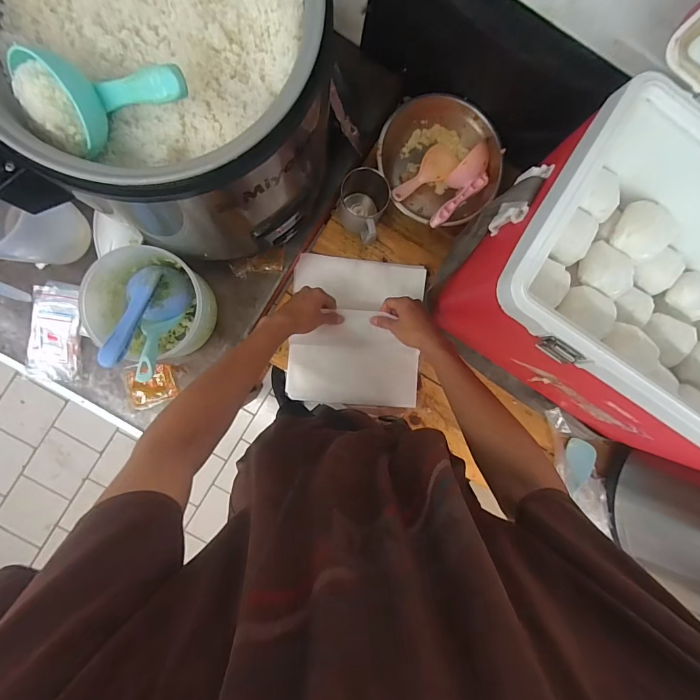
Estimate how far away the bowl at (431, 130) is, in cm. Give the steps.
Edges: (443, 93), (443, 226)
True span ≈ 24.7 cm
Apparent span = 226 - 93 = 133 px
Focal length ≈ 380 px
Depth = focal length * true span / apparent span = 380 * 24.7 / 133 = 70.6 cm
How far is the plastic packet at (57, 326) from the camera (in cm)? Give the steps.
Edges: (59, 282), (51, 380)
True span ≈ 16.8 cm
Apparent span = sqrt((59 - 51)^2 + (380 - 282)^2) = 98 px
Depth = focal length * true span / apparent span = 380 * 16.8 / 98 = 65.1 cm
